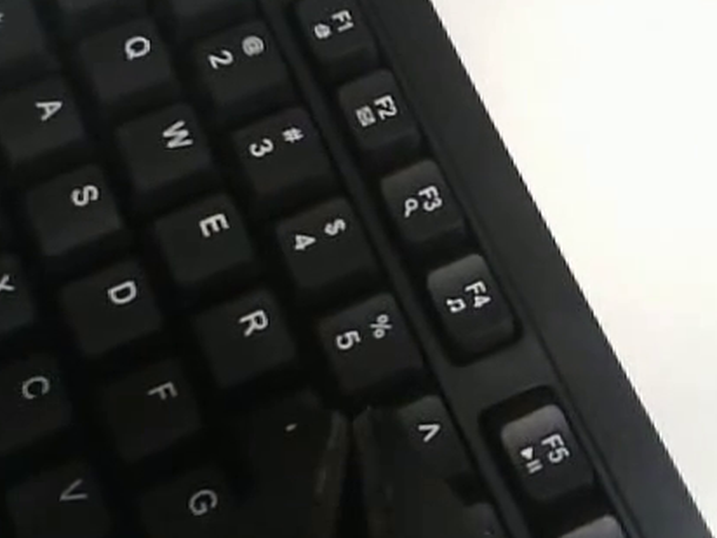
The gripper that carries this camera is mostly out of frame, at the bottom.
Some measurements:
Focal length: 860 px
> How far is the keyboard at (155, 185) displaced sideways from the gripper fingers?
Something like 33 mm left.
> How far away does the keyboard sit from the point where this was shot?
Around 152 mm.
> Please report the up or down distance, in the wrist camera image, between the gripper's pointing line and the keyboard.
That's 35 mm up, gripper frame.
